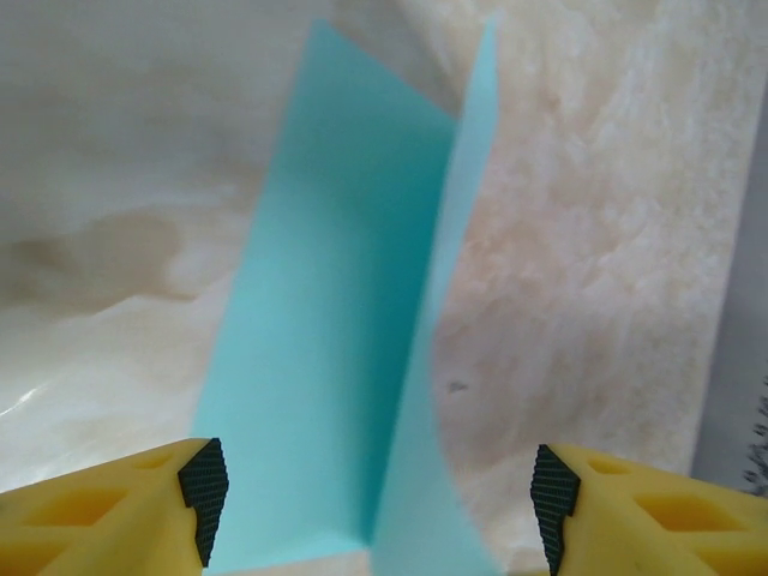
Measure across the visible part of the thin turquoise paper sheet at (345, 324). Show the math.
True size ≈ 20.3 cm
Endpoints: (345, 39), (345, 551)
Apparent size = 551 - 39 = 512 px
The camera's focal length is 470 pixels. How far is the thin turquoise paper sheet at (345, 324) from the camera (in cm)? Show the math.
Distance from the camera = focal length · true size / apparent size = 470 · 20.3 / 512 = 18.6 cm
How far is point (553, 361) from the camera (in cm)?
29.2
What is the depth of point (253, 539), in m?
0.172
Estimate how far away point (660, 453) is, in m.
0.464
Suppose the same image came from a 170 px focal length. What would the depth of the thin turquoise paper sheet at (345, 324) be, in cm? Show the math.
Distance from the camera = focal length · true size / apparent size = 170 · 20.3 / 512 = 6.7 cm
